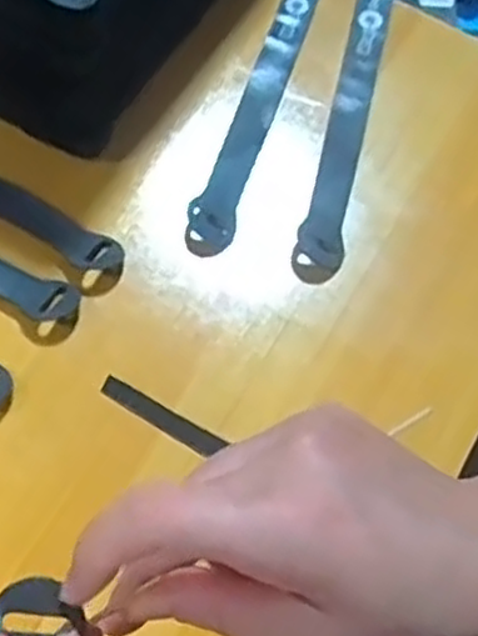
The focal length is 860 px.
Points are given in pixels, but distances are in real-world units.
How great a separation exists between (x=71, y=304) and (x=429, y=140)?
0.689 feet

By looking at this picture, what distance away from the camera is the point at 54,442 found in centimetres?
38.2

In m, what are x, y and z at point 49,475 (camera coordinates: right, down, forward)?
(-0.085, 0.071, 0.377)

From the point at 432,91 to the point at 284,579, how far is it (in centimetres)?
32.8

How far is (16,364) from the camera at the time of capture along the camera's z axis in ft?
1.287

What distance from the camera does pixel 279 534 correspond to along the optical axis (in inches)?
8.56

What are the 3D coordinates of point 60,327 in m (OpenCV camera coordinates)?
(-0.085, 0.005, 0.401)

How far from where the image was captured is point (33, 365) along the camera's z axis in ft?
1.289

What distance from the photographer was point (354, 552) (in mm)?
222

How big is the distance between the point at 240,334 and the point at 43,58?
155 mm

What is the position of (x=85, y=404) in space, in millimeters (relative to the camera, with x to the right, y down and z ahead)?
(-71, 40, 387)

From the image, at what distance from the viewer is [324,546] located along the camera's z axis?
0.219 m

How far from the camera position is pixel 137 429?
384 millimetres

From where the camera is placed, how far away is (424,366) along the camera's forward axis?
424 mm

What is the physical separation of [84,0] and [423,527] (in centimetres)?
24.9

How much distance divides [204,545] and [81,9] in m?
0.236

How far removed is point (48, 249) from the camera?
412 millimetres

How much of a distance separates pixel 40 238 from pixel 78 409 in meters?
0.088
